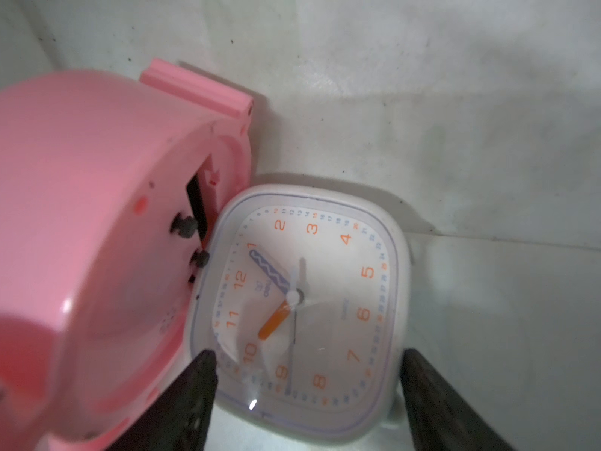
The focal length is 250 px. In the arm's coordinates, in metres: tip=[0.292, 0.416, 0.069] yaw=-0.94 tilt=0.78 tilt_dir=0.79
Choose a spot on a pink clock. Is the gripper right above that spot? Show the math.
Pink clock: pixel (46, 234)
Going straight down, the gripper lands at: (304, 358)
Gap right in the picture ≈ -0.048 m
Gap up in the picture ≈ 0.033 m
Picture right, in the arm's axes = (cos(yaw), sin(yaw)) = (cos(-0.94), sin(-0.94)) = (0.590, -0.808)
Picture up, in the arm's axes = (-sin(yaw), cos(yaw)) = (0.808, 0.590)
Move = gap right × picture right + gap up × picture up = -0.048 × (0.590, -0.808) + 0.033 × (0.808, 0.590) = (-0.002, 0.058) m
New position = tip + move = (0.292, 0.416) + (-0.002, 0.058) = (0.290, 0.474) m
Length of the move = √((-0.002)² + 0.058²) = 0.058 m
Lined up (within 0.02 m)? 0.058 ≥ 0.02, so no
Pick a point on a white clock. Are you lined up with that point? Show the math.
White clock: pixel (303, 305)
Going straight down, the gripper lands at: (304, 358)
Gap right in the picture ≈ -0.001 m
Gap up in the picture ≈ 0.019 m
Picture right, in the arm's axes = (cos(yaw), sin(yaw)) = (cos(-0.94), sin(-0.94)) = (0.590, -0.808)
Picture up, in the arm's axes = (-sin(yaw), cos(yaw)) = (0.808, 0.590)
Move = gap right × picture right + gap up × picture up = -0.001 × (0.590, -0.808) + 0.019 × (0.808, 0.590) = (0.015, 0.012) m
New position = tip + move = (0.292, 0.416) + (0.015, 0.012) = (0.307, 0.428) m
Length of the move = √(0.015² + 0.012²) = 0.019 m
Lined up (within 0.02 m)? 0.019 < 0.02, so yes
